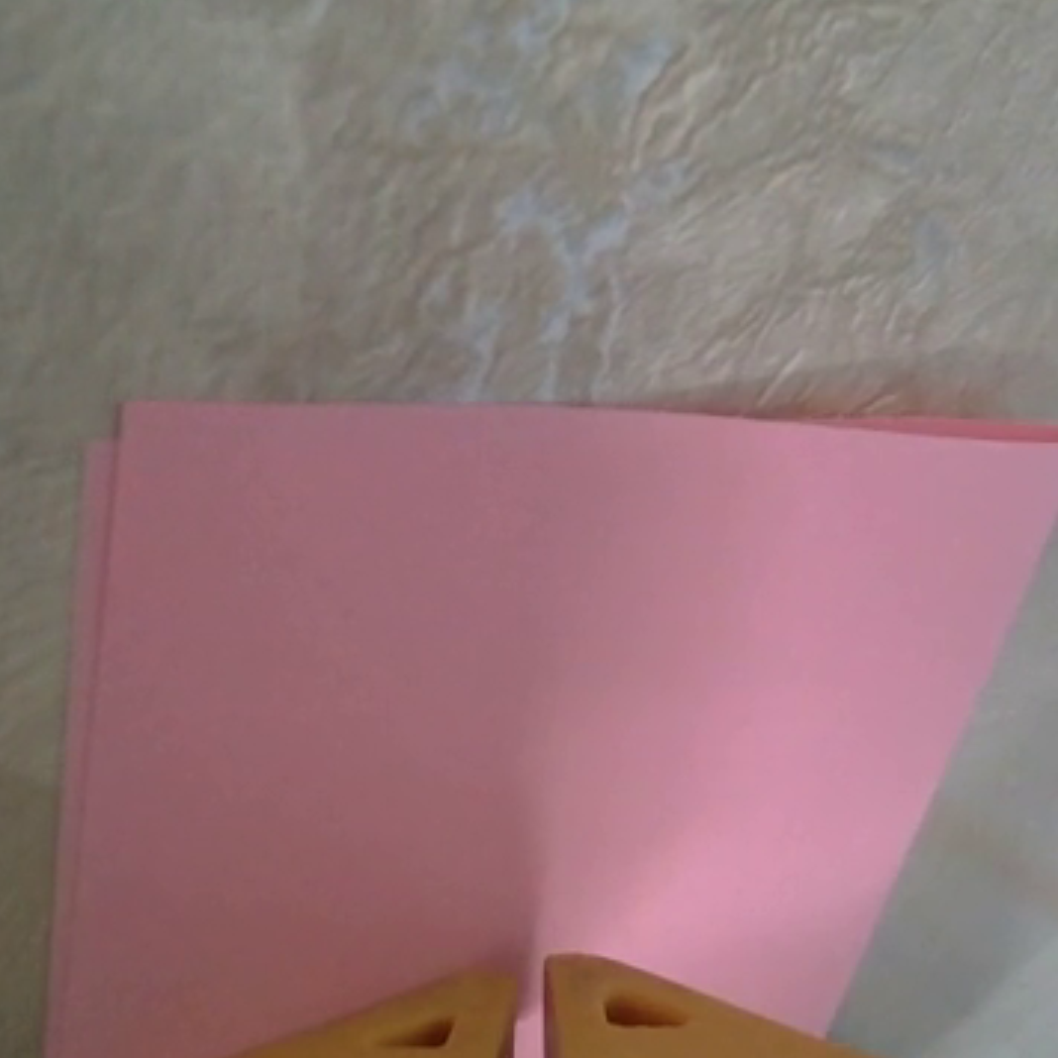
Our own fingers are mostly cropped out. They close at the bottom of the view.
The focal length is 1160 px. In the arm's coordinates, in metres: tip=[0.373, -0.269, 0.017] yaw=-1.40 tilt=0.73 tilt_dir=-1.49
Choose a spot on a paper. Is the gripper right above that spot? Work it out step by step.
Paper: pixel (548, 652)
Going straight down, the gripper lands at: (508, 1000)
Gap right in the picture ≈ 0.002 m
Gap up in the picture ≈ 0.033 m
Picture right, in the arm's axes = (cos(yaw), sin(yaw)) = (cos(-1.40), sin(-1.40)) = (0.170, -0.985)
Picture up, in the arm's axes = (-sin(yaw), cos(yaw)) = (0.985, 0.170)
Move = gap right * picture right + gap up * picture up = 0.002 * (0.170, -0.985) + 0.033 * (0.985, 0.170) = (0.033, 0.004) m
Target = tip + move = (0.373, -0.269) + (0.033, 0.004) = (0.406, -0.265) m
Distance to move = sqrt(0.033^2 + 0.004^2) = 0.033 m
Lined up (within 0.02 m)? 0.033 >= 0.02, so no
